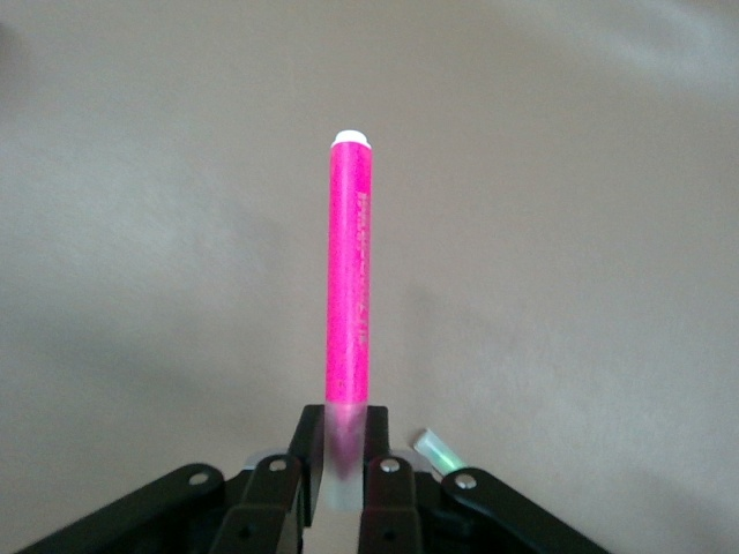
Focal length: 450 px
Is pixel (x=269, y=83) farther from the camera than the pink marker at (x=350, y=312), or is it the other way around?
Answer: pixel (x=269, y=83)
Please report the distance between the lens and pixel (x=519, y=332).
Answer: approximately 304 mm
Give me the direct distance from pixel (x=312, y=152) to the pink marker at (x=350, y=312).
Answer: approximately 203 mm
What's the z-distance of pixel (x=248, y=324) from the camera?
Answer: approximately 297 mm
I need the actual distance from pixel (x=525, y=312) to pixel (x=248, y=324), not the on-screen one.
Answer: approximately 188 mm
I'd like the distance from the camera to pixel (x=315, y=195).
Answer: approximately 313 mm
